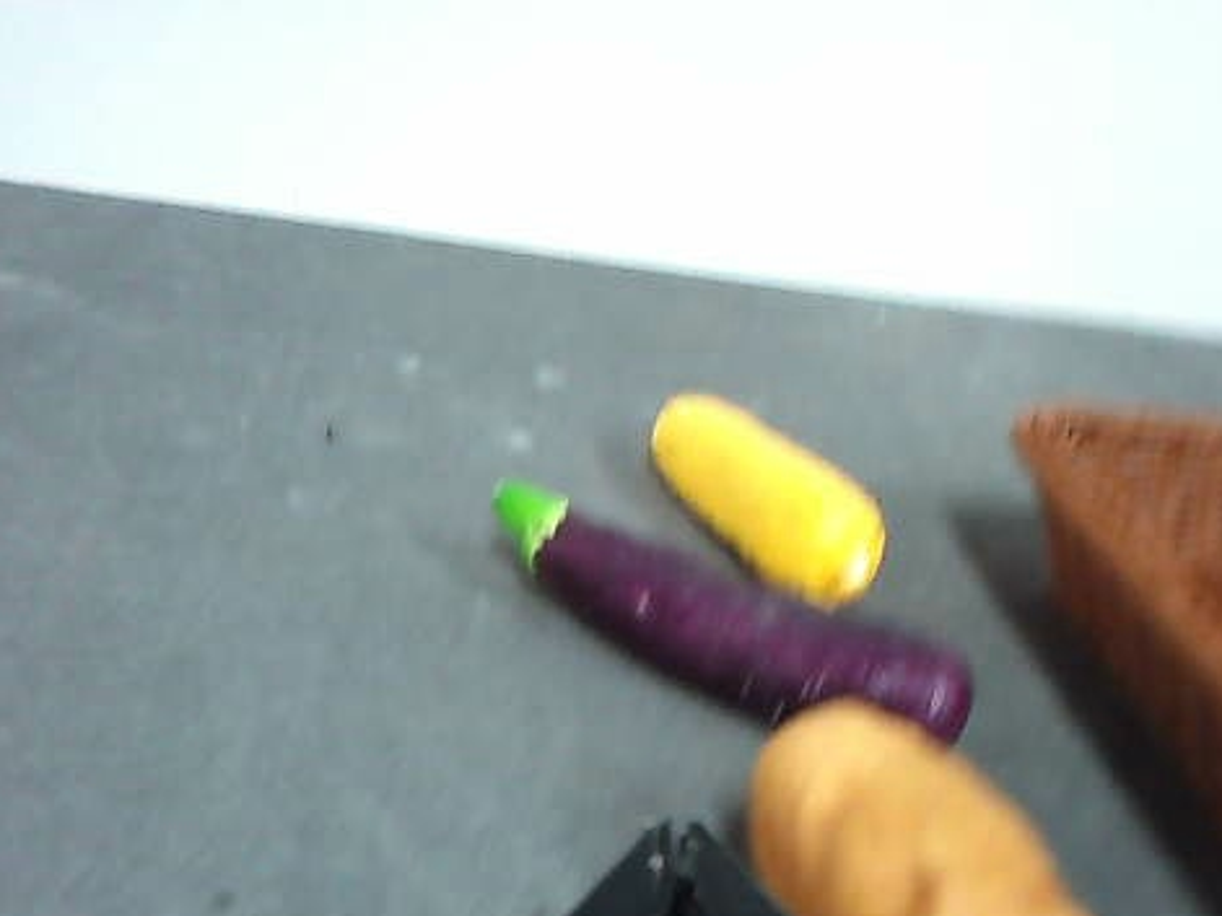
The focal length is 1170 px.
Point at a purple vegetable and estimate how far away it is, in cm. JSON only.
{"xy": [735, 621], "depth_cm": 36.0}
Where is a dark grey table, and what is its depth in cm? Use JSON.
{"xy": [167, 598], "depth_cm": 36.5}
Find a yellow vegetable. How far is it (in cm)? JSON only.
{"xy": [766, 496], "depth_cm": 43.3}
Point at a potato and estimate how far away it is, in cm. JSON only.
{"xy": [930, 886], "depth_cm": 24.2}
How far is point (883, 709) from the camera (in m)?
0.341
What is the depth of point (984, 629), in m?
0.445
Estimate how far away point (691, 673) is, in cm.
36.6
